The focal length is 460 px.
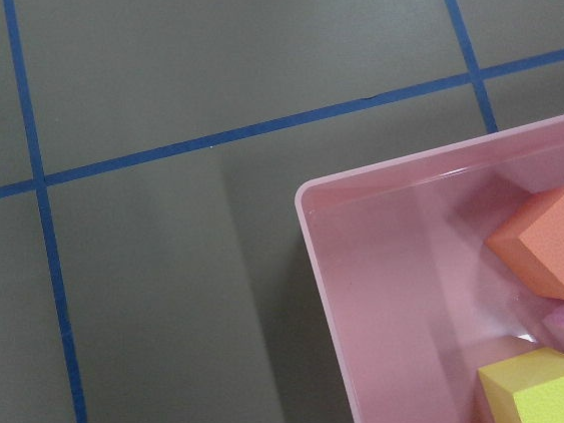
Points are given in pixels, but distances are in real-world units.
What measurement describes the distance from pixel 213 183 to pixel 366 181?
0.14 meters

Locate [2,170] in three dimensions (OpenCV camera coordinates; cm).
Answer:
(-25.7, -3.7, 42.1)

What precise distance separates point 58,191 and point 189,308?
160mm

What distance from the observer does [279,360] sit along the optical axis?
399 millimetres

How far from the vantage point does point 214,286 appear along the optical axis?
40.7 cm

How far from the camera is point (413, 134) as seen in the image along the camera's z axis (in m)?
0.41

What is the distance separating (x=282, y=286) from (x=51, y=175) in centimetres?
23.2

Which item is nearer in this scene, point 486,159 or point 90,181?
point 486,159

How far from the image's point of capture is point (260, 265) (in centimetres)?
40.7

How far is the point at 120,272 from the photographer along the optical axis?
0.41 meters

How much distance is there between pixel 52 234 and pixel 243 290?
18.0cm

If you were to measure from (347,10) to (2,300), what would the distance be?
408 millimetres

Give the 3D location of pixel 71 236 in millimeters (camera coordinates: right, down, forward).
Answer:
(-189, 22, 414)

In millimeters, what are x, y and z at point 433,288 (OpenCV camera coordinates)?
(128, 65, 398)

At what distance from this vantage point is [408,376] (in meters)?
0.39

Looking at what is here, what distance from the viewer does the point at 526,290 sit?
0.40 meters

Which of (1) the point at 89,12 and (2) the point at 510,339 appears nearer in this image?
(2) the point at 510,339

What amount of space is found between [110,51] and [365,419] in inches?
15.65

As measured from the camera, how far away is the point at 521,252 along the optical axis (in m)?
0.35

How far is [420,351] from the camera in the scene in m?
0.39
